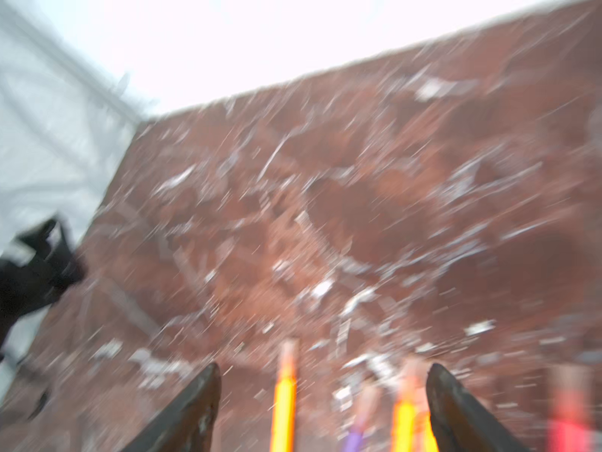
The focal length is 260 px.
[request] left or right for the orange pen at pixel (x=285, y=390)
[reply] Left.
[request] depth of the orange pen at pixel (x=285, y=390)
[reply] 0.263m.
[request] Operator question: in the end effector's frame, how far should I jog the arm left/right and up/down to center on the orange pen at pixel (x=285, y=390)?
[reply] Left 0.033m / down 0.169m.
